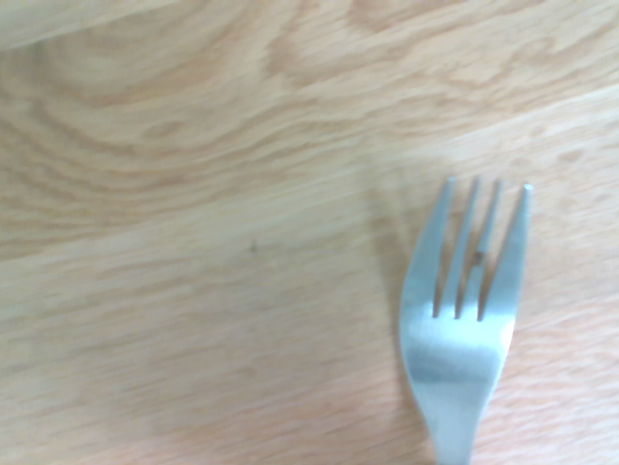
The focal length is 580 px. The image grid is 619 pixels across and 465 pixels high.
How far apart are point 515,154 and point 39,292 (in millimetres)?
122

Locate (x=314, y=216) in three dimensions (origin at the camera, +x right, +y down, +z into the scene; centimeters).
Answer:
(0.1, -0.3, 14.6)

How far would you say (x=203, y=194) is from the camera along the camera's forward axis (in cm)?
14.5

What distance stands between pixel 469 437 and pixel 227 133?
0.309ft

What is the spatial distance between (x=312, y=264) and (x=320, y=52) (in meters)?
0.053

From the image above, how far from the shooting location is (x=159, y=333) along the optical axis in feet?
0.472

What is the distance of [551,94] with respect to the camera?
14.9 cm

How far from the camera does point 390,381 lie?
14.5 cm

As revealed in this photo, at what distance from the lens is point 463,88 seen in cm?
14.8

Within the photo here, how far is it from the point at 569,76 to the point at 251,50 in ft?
0.263

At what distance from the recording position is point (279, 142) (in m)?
0.147

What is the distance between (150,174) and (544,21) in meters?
0.106

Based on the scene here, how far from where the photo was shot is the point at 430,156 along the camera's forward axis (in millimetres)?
147

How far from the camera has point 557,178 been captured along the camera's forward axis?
148mm

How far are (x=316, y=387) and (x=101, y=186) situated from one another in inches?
2.84

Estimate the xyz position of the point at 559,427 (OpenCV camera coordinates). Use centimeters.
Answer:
(6.1, 4.9, 14.5)

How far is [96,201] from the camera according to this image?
14.5 cm

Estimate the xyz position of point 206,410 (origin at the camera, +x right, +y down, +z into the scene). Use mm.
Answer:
(-25, 44, 143)
